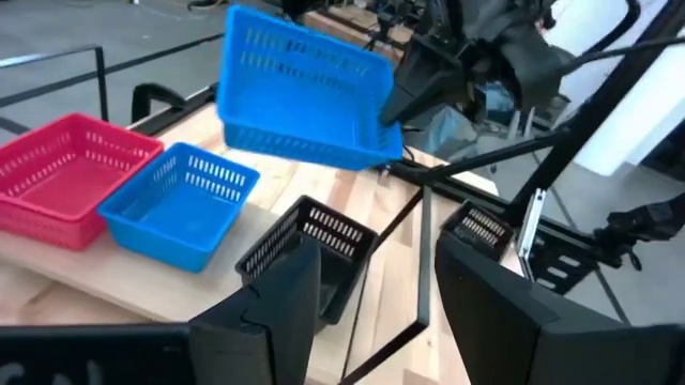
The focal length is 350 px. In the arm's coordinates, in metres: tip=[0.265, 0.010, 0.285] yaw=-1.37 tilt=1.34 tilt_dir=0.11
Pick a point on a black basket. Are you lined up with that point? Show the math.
Black basket: at (340, 268)
Spot straight below the gripper: below the image
Gap right in the image ~ 0.074 m
Gap up in the image ~ 0.242 m
Image right, in the arm's axes = (cos(yaw), sin(yaw)) = (cos(-1.37), sin(-1.37)) = (0.199, -0.980)
Image up, in the arm's axes = (-sin(yaw), cos(yaw)) = (0.980, 0.199)
Move = gap right * image right + gap up * image up = 0.074 * (0.199, -0.980) + 0.242 * (0.980, 0.199) = (0.252, -0.024) m
Goal = tip + move = (0.265, 0.010) + (0.252, -0.024) = (0.517, -0.014) m
Distance to move = sqrt(0.252**2 + (-0.024)**2) = 0.253 m
Lined up (within 0.02 m)? 0.253 >= 0.02, so no
